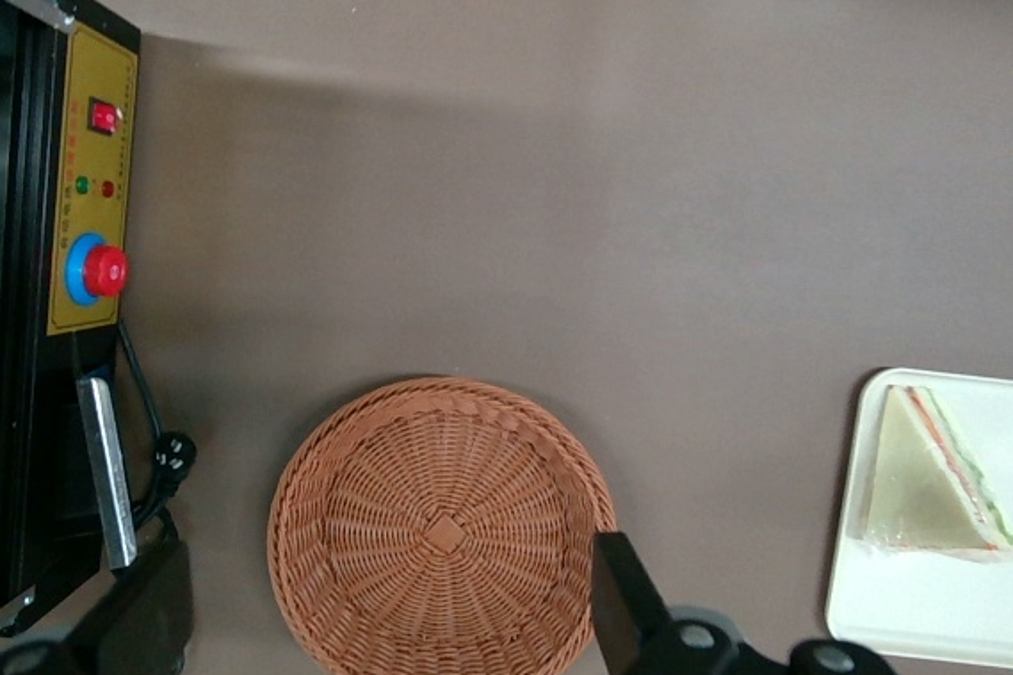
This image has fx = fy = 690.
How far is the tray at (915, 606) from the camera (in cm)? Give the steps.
True size ≈ 26.5 cm
Opposite edges: (938, 659), (971, 376)
Apparent size = √((971 − 938)² + (659 − 376)²) = 285 px
Depth = focal length × true size ÷ apparent size = 690 × 26.5 ÷ 285 = 64.2 cm
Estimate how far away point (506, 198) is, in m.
0.610
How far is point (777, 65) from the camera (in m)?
0.601
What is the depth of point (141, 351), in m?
0.620
